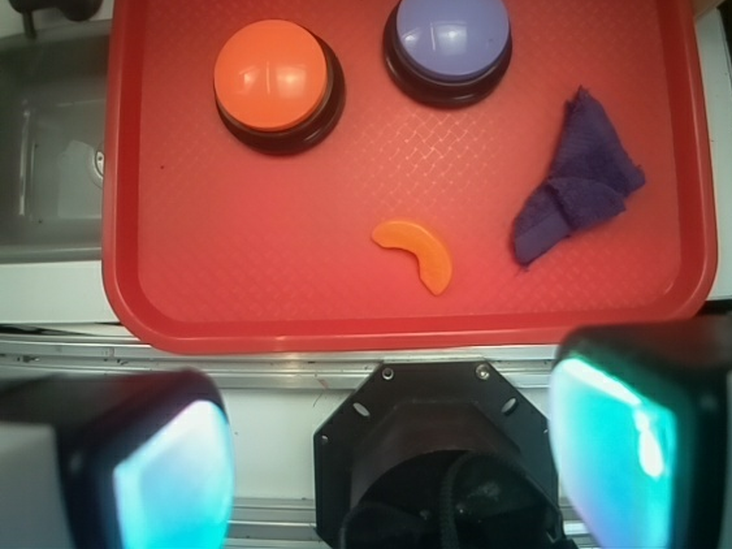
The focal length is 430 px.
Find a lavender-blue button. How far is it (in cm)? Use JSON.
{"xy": [449, 34], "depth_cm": 25.8}
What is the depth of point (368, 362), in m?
0.282
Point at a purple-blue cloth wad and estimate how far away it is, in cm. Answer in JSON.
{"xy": [575, 182], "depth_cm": 26.9}
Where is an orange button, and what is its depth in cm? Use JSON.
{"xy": [276, 81], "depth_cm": 25.3}
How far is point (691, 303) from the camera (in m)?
0.279
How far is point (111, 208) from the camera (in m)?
0.271
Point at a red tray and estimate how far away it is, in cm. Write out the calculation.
Location: (169, 277)
Endpoints: (107, 139), (706, 139)
Apparent span = 706 - 107 = 599 px
Actual span ~ 40.6 cm
Distance = focal length * actual span / apparent span = 430 * 40.6 / 599 = 29.1 cm
